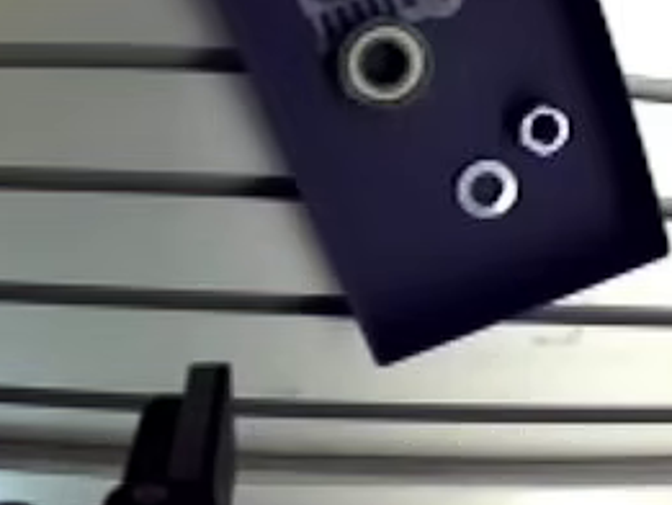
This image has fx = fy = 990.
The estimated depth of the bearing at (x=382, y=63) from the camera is 36.2 cm.
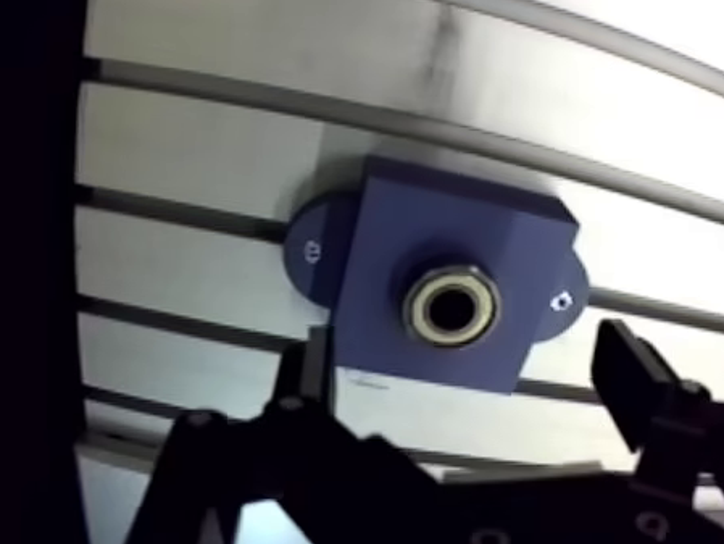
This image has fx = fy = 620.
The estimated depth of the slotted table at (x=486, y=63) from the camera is 20.0 cm.
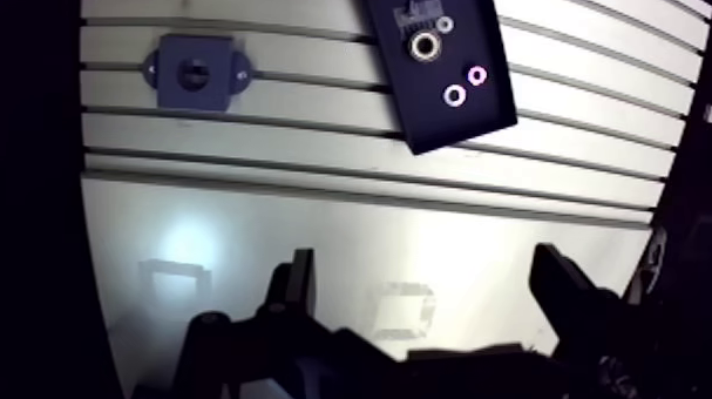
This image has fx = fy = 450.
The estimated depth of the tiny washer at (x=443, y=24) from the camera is 43.9 cm.
